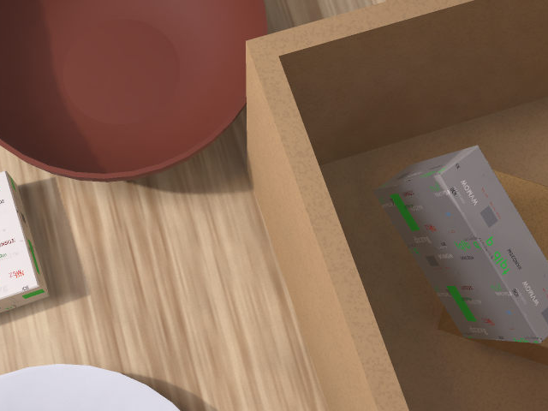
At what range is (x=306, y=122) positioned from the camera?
0.486 metres

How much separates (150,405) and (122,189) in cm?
14.0

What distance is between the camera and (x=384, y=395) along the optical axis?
0.353 m

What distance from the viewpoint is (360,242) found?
54.7 centimetres

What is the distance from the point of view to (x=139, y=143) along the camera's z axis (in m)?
0.559

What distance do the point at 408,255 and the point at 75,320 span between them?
0.680 ft

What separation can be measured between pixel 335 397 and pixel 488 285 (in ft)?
0.344

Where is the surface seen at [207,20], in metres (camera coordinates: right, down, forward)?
(-0.044, -0.123, 0.581)

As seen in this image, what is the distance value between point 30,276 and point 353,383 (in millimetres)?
215

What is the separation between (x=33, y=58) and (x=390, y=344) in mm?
294

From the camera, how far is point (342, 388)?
0.431m

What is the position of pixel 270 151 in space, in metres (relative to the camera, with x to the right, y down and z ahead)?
(-0.002, -0.026, 0.433)

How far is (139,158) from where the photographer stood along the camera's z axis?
1.790ft

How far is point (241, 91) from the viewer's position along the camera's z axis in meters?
0.543

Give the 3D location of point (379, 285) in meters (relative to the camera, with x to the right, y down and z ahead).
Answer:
(0.065, 0.049, 0.539)

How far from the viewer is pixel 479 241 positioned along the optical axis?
41.5 centimetres

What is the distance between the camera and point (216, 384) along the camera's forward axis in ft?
1.708

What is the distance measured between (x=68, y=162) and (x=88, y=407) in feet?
0.484
